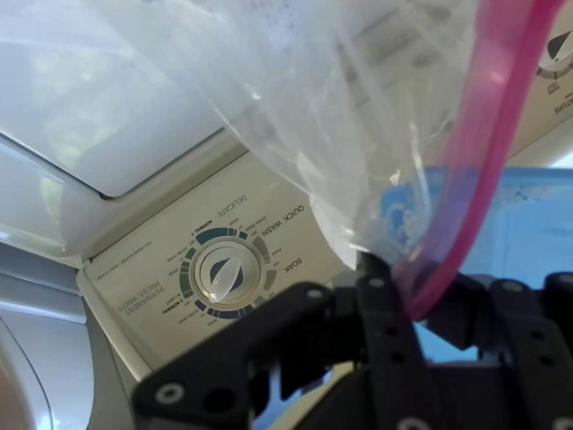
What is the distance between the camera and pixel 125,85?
329 millimeters
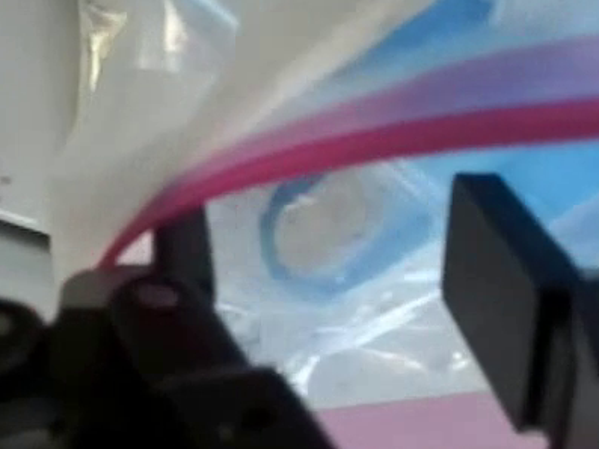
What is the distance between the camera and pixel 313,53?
184 millimeters
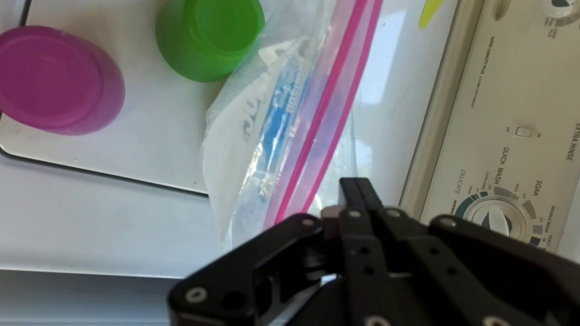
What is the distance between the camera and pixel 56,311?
315 millimeters
